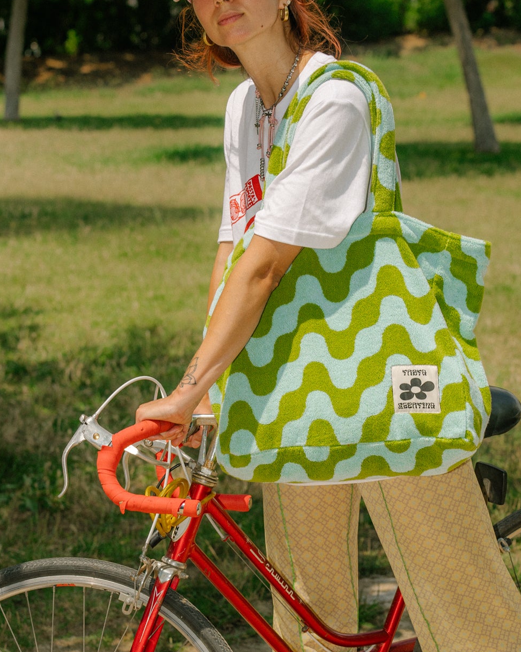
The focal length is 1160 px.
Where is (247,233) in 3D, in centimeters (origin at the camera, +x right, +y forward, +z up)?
(-3, 237, 19)

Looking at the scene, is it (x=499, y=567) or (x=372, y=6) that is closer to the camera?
(x=499, y=567)

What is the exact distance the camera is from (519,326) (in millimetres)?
8800

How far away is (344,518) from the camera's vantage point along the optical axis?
2782 mm

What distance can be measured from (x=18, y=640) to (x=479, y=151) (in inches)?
741

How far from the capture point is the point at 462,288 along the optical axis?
248cm

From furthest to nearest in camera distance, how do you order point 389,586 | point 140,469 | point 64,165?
point 64,165, point 140,469, point 389,586

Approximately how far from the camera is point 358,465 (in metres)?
2.33

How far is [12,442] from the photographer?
20.0 feet

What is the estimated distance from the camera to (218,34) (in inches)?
99.3

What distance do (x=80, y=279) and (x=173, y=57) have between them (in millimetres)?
7542

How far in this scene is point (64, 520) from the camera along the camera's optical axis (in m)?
5.22

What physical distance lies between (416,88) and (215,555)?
3432cm

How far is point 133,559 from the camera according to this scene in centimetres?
472

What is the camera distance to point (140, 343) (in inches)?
318

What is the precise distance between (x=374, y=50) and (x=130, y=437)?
46.3 m

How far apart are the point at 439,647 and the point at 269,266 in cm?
97

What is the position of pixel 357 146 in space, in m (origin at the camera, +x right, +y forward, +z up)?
(0.19, 2.34, 0.36)

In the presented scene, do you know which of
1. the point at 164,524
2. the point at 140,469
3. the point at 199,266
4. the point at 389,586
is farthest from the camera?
the point at 199,266

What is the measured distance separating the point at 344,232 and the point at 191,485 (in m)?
0.63

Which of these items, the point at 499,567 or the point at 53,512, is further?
the point at 53,512

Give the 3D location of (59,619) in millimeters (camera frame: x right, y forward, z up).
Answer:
(-759, 4371, -1109)

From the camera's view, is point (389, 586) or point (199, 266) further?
point (199, 266)
